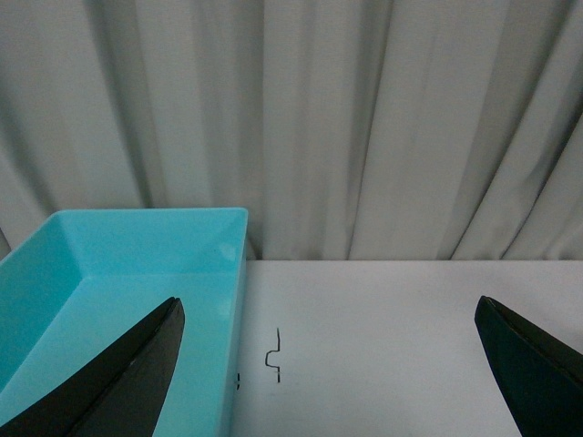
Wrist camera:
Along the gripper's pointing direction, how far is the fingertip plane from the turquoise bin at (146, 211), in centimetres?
32 centimetres in the pointing direction.

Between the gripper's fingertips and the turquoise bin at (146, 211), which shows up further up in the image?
In the image, the turquoise bin at (146, 211) appears further up.

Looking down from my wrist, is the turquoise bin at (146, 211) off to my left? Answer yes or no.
yes

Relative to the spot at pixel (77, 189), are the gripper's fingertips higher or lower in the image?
The gripper's fingertips are lower in the image.

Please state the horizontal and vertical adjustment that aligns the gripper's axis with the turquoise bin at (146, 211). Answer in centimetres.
Shift 19 centimetres to the left and 14 centimetres down.

